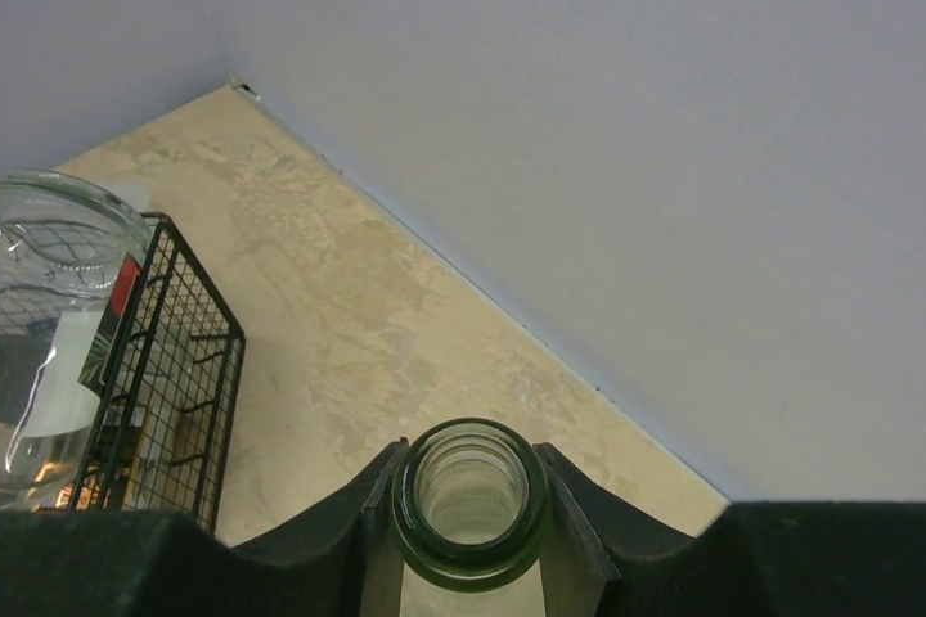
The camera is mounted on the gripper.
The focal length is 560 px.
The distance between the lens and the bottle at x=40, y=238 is 28 cm.
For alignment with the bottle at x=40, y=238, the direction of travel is left.
